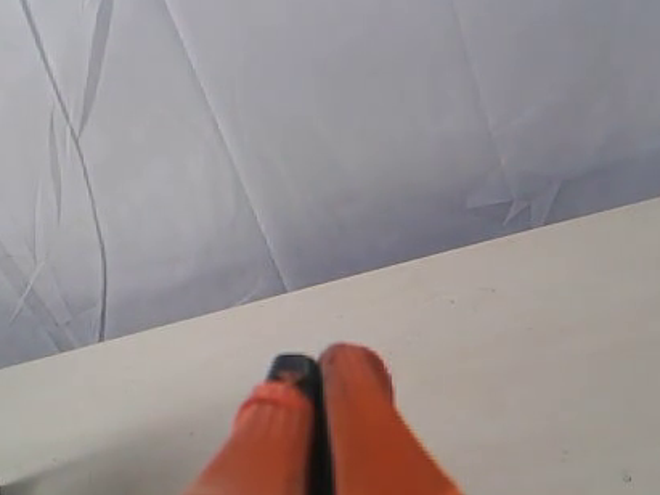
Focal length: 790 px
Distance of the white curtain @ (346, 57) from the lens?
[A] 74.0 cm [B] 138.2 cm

[A] 74.0 cm

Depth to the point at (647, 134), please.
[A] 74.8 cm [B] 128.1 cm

[A] 74.8 cm

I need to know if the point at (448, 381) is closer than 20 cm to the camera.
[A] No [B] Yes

[A] No

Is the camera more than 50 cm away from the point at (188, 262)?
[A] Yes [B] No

[A] Yes

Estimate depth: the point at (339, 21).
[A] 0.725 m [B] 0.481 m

[A] 0.725 m

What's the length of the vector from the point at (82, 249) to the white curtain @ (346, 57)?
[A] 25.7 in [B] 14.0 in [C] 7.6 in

[B] 14.0 in

